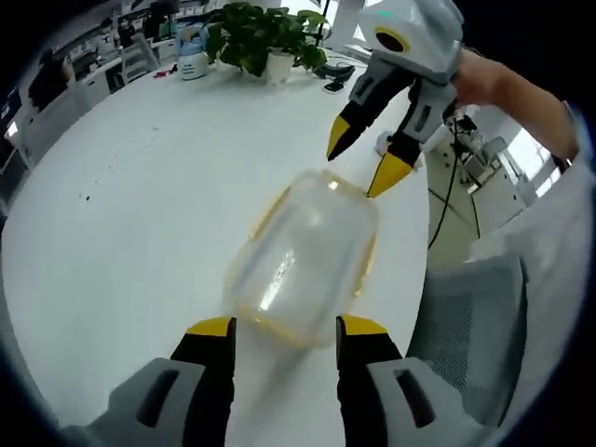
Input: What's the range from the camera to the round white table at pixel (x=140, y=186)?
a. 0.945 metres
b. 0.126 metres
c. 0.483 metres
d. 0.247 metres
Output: d.
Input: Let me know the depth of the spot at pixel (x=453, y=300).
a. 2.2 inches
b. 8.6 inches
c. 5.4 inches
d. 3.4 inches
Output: b.
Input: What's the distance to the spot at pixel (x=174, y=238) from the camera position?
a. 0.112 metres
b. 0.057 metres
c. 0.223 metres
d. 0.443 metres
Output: c.
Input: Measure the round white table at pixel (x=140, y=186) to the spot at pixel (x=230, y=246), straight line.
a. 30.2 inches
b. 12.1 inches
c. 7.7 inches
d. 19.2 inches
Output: c.
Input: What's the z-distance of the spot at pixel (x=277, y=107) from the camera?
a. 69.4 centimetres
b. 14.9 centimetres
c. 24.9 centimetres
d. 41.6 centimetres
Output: d.
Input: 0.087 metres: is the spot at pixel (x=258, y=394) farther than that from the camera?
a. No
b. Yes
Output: b.
